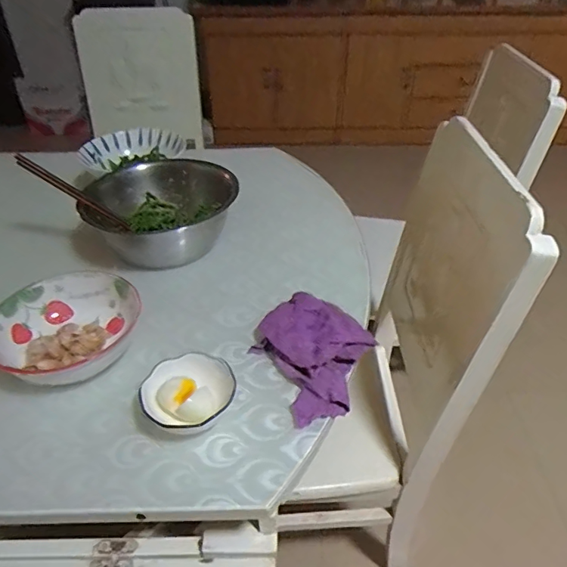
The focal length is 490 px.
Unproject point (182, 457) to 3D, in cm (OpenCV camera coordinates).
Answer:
(-10.4, 17.9, 50.3)

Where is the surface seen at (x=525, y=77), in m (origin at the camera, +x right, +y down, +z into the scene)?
(0.497, -0.424, 1.003)

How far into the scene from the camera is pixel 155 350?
0.622 metres

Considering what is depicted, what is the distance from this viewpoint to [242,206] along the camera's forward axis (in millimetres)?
891

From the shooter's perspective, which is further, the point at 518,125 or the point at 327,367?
the point at 518,125

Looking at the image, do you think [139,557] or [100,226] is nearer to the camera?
[139,557]

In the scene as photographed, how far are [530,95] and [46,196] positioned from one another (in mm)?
934

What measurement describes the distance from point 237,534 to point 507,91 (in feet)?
3.351

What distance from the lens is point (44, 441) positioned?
1.734 feet

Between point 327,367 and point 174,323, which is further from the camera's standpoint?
point 174,323

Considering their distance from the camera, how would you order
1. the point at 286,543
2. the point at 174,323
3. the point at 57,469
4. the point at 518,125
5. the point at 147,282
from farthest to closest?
the point at 286,543
the point at 518,125
the point at 147,282
the point at 174,323
the point at 57,469

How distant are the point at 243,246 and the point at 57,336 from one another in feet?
1.049

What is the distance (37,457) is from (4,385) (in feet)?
0.403

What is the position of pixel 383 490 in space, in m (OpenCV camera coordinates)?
(0.176, 0.364, 0.857)

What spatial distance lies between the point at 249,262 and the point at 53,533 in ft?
1.439

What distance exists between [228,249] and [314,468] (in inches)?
16.93

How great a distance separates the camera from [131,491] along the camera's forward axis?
1.554ft

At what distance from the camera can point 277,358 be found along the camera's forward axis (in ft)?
1.972

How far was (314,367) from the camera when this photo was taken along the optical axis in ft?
1.859

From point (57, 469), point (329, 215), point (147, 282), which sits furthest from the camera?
point (329, 215)

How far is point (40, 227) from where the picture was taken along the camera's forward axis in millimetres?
917

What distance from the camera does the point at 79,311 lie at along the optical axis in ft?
2.199

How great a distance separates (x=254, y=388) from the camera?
0.577 meters
